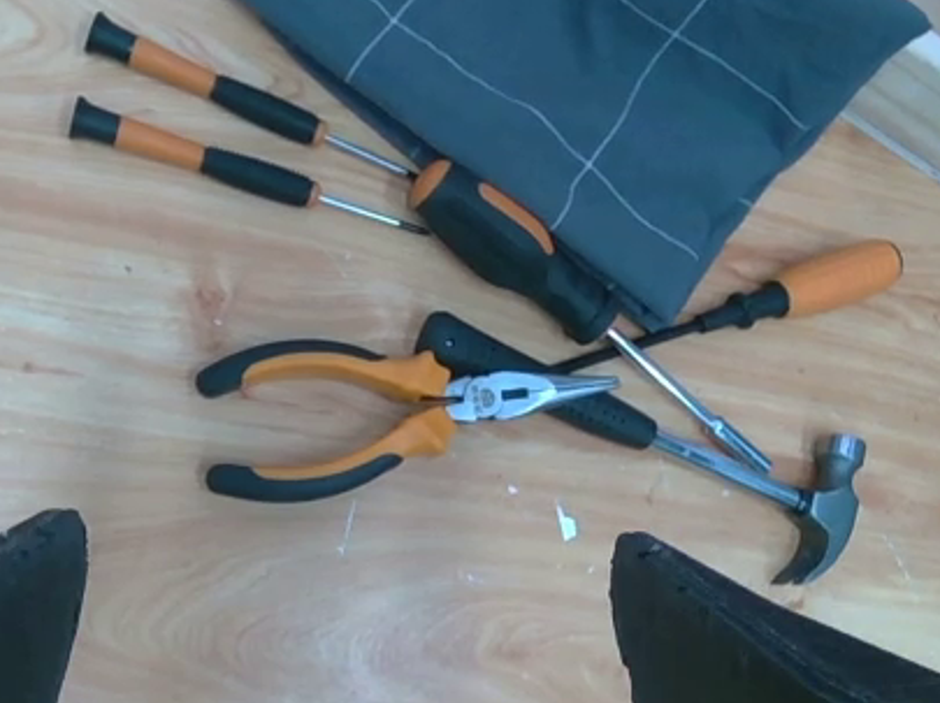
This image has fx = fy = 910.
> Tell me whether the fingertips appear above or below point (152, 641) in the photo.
Above
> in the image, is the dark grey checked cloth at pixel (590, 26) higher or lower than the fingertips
Higher
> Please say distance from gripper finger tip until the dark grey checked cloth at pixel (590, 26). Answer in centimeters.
About 31.1cm
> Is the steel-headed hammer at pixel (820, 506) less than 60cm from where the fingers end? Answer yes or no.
Yes
